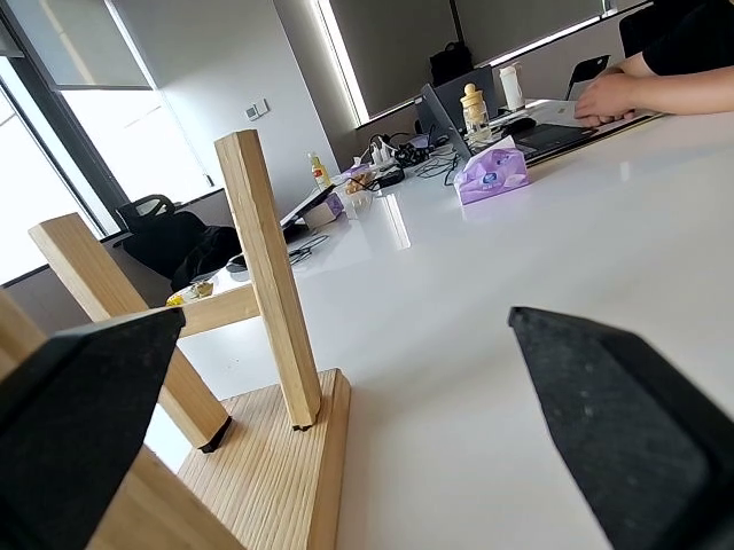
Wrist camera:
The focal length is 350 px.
<question>A horizontal scan of the image sees the wooden bar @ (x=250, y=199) before the purple tissue pack. At which edge, left or right, does the scan finish?</question>
<answer>right</answer>
<question>Of the purple tissue pack and the wooden bar, is the purple tissue pack the one that isn't nearer the camera?</question>
<answer>yes</answer>
<question>If image x increased to the left instead, would the x of the purple tissue pack minus the x of the wooden bar be positive or negative?</question>
<answer>negative</answer>
<question>If the wooden bar and the purple tissue pack were towed in a line straight toward the camera, would the wooden bar be in front?</question>
<answer>yes</answer>
